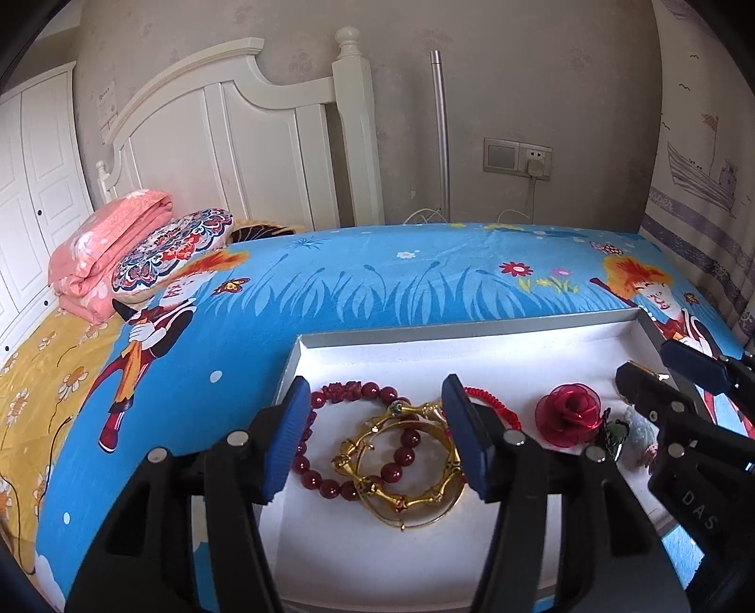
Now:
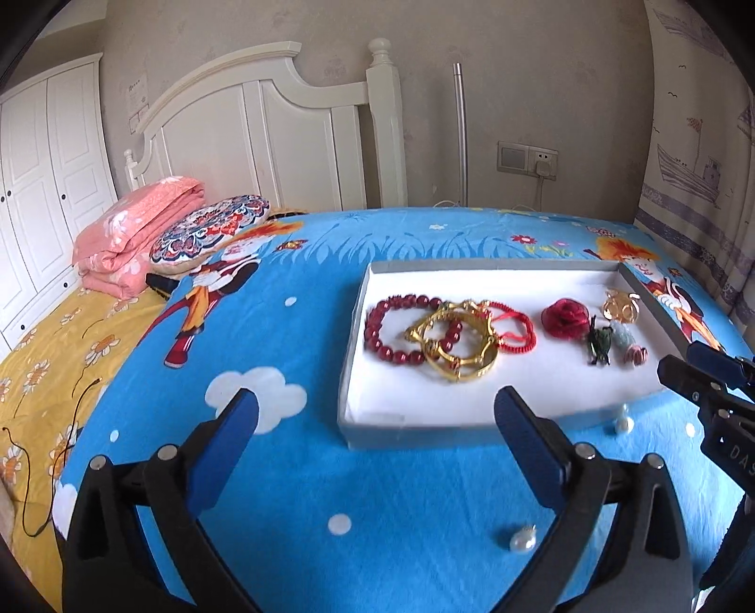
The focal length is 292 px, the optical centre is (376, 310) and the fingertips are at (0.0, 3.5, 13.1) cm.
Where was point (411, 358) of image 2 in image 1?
[343, 493]
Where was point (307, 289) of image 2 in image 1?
[236, 359]
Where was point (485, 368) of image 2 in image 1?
[445, 507]
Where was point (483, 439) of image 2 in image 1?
out of view
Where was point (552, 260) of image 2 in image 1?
[552, 312]
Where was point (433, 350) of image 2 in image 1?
[369, 490]
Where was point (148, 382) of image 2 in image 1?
[86, 464]
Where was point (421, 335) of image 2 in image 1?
[355, 466]
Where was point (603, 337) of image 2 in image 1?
[615, 438]
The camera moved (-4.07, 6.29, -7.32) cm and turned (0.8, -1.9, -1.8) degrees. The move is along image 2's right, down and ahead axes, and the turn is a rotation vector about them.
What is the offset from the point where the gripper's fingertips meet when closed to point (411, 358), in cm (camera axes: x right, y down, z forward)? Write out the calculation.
Match in image 1: (343, 493)
Lens distortion: too large to triangulate
Estimated depth ≈ 20.3 cm
Right of the camera = (x − centre x) × depth / focal length = (411 − 376) × 20.3 / 292 = 2.4 cm
Down from the camera = (y − centre y) × depth / focal length = (358 − 310) × 20.3 / 292 = 3.3 cm
From the fingertips = (right, down, depth) − fingertips = (2.4, 3.3, 20.3) − (0.0, 3.5, 13.1) = (2.4, -0.2, 7.2) cm
Between the fingers? no
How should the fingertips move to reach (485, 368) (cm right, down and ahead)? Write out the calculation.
Match in image 1: (445, 507)
Lens distortion: too large to triangulate
Estimated depth ≈ 18.8 cm
Right of the camera ≈ 7.5 cm
Down from the camera ≈ 4.0 cm
From the fingertips = (right, down, depth) − fingertips = (7.5, 4.0, 18.8) − (0.0, 3.5, 13.1) = (7.5, 0.5, 5.7) cm
Between the fingers? no
